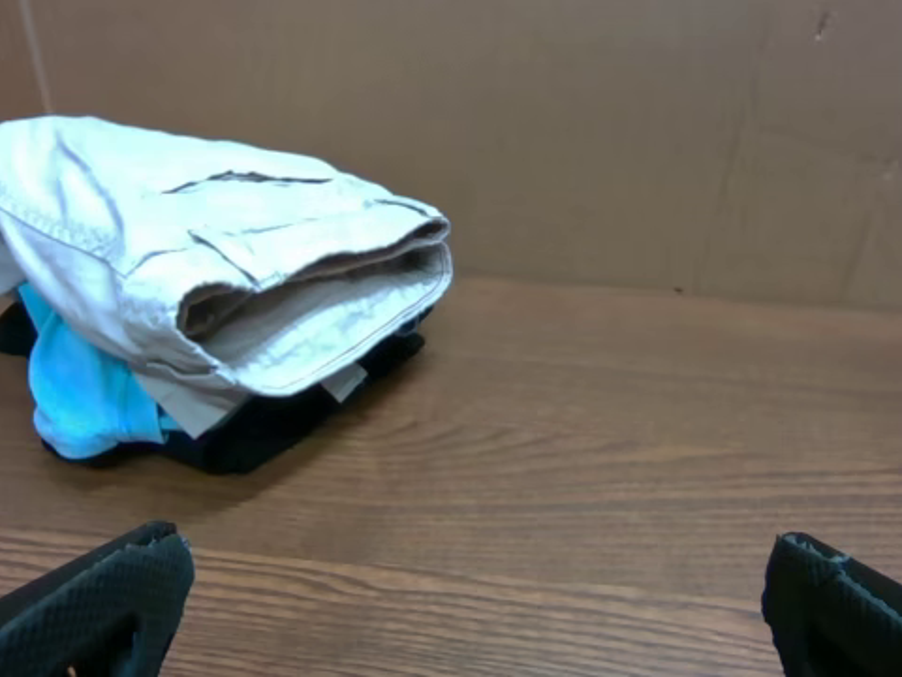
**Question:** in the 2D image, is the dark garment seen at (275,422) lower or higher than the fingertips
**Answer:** Higher.

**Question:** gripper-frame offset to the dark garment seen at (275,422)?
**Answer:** 0.121 metres left, then 0.131 metres down, then 0.232 metres forward.

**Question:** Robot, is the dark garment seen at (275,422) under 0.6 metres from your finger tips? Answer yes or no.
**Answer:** Yes.

